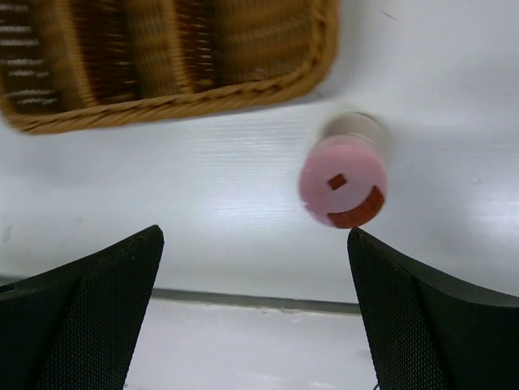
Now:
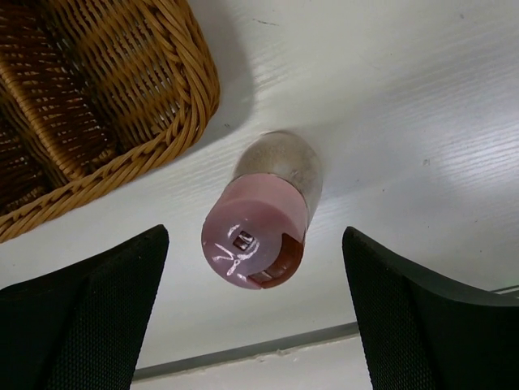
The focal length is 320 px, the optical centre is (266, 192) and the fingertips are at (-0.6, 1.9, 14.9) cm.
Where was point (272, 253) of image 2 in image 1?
[357, 199]
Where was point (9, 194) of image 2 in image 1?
[107, 89]
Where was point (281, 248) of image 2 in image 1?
[367, 197]
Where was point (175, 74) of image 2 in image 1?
[314, 31]
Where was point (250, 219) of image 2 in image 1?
[353, 163]
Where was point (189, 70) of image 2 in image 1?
[330, 31]
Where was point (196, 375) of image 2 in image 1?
[199, 308]
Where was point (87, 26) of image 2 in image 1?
out of view
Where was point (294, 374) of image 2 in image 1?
[289, 333]
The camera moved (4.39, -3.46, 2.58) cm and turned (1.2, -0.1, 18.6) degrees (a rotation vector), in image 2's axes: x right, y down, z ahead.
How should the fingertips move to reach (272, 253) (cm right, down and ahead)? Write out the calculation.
Match in image 1: (357, 199)
Lens distortion: small
Corrected for the turn = (357, 199) rotated by (-1.2, 0.1, -18.6) degrees = (356, 176)
Shift in x = 356 − 272 = 84 px
Pixels from centre = 356 − 266 = 90 px
Depth = (focal length × move right − pixels from centre × move ahead) ÷ shift = (320 × 4.39 − 90 × 2.58) ÷ 84 = (1404.8 − 232.2) ÷ 84 = 1172.6 ÷ 84 = 14.0 cm
Right of the camera = (x − centre x) × depth ÷ focal length = (272 − 266) × 14.0 ÷ 320 = 0.3 cm
Down from the camera = (y − centre y) × depth ÷ focal length = (253 − 192) × 14.0 ÷ 320 = 2.7 cm
From the fingertips = (right, down, depth) − fingertips = (0.3, 2.7, 14.0) − (-0.6, 1.9, 14.9) = (0.9, 0.8, -0.9) cm
Between the fingers? yes
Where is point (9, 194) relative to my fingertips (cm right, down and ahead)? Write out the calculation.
Match in image 1: (107, 89)
Lens distortion: small
Corrected for the turn = (107, 89) rotated by (-1.2, 0.1, -18.6) degrees = (85, 152)
Shift in x = 85 − 9 = 76 px
Pixels from centre = 85 − 266 = -181 px
Depth = (focal length × move right − pixels from centre × move ahead) ÷ shift = (320 × 4.39 − (-181) × 2.58) ÷ 76 = (1404.8 − (-466.98)) ÷ 76 = 1871.78 ÷ 76 = 24.6 cm
Right of the camera ≈ -20.1 cm
Down from the camera ≈ 0.1 cm
From the fingertips = (right, down, depth) − fingertips = (-20.1, 0.1, 24.6) − (-0.6, 1.9, 14.9) = (-19.5, -1.8, 9.7) cm
Between the fingers? no
